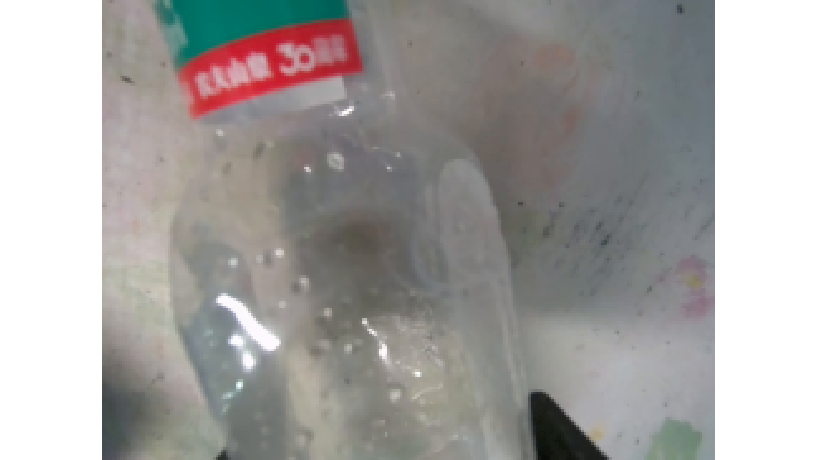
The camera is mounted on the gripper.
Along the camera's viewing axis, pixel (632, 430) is 152 mm out.
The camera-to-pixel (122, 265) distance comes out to 104 mm.
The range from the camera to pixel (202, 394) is 119 mm.
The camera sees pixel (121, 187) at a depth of 99 mm.
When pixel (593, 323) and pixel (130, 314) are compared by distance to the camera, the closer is pixel (130, 314).
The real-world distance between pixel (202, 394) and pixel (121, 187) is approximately 70 mm.
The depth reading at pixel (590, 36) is 105 mm.
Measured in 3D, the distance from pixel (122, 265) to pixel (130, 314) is 16 mm.
